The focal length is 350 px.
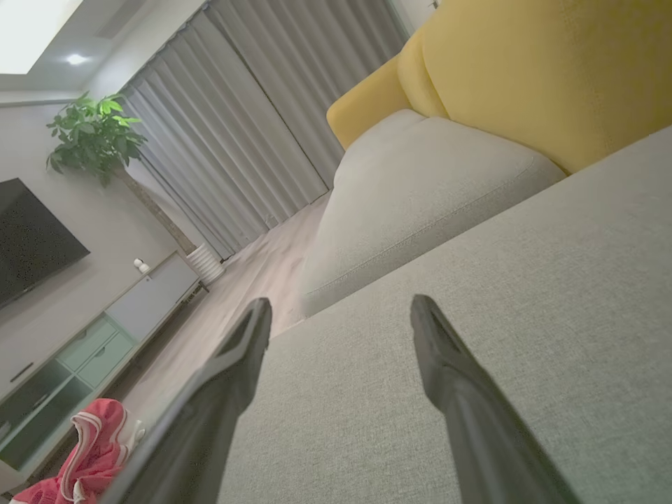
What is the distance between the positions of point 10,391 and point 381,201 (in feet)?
7.053

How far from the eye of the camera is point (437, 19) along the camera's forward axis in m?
1.085

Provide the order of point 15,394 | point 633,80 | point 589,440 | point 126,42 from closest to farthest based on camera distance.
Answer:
1. point 589,440
2. point 633,80
3. point 15,394
4. point 126,42

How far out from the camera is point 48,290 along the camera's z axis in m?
2.419

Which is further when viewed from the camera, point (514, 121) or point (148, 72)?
point (148, 72)

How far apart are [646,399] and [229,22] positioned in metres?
4.186

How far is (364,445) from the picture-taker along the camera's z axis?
24.2cm

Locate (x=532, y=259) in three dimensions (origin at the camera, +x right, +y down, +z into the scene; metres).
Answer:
(0.177, 0.007, 0.311)

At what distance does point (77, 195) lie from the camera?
3.045 meters

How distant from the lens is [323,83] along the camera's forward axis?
360.5 cm

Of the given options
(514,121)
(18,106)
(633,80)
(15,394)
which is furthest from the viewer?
(18,106)

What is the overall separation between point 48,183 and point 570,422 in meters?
3.727

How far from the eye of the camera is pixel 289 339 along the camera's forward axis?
48.2 cm

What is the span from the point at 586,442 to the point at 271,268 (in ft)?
8.160

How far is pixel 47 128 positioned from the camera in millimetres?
3116

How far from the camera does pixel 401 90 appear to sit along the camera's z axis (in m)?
2.690

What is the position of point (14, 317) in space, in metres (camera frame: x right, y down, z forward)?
(-2.085, 0.419, 2.139)

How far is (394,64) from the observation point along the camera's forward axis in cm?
267.4

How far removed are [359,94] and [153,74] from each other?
2.358 meters

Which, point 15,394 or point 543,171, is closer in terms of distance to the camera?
point 543,171

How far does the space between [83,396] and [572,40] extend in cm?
262.8

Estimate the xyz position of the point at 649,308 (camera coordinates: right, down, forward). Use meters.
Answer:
(0.195, 0.035, 0.207)
